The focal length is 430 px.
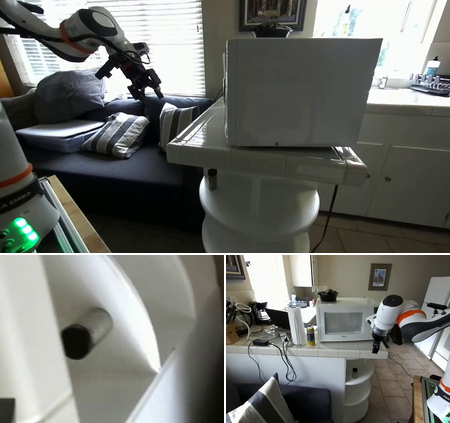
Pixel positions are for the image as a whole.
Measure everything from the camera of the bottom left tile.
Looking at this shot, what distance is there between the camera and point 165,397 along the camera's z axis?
60.7 centimetres

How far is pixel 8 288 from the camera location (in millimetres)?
286

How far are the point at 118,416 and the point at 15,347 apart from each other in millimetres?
235

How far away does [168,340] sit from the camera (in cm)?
69.8

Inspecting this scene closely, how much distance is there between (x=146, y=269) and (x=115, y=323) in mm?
235

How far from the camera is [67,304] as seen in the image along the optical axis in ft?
1.965

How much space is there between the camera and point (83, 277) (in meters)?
0.577

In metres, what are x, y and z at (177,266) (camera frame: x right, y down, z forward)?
(0.107, -0.122, 0.768)

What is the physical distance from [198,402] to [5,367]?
1.833 ft

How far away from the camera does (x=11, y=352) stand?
29.5cm

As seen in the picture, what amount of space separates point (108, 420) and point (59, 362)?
0.607ft

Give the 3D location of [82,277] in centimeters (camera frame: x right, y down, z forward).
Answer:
(-4.0, -8.2, 57.7)

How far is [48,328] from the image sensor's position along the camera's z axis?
0.320 meters

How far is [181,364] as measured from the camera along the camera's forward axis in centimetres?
69.6

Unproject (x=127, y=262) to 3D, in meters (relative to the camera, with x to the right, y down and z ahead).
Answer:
(0.025, -0.136, 0.789)

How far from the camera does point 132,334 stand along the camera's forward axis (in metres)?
0.579
